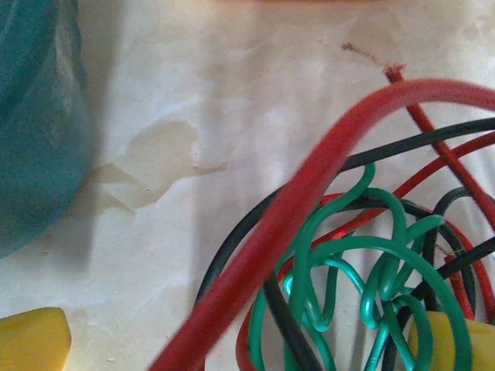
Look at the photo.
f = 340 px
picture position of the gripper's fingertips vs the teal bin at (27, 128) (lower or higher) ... Lower
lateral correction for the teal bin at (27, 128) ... Left: 42 mm
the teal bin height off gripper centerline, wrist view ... Up: 56 mm
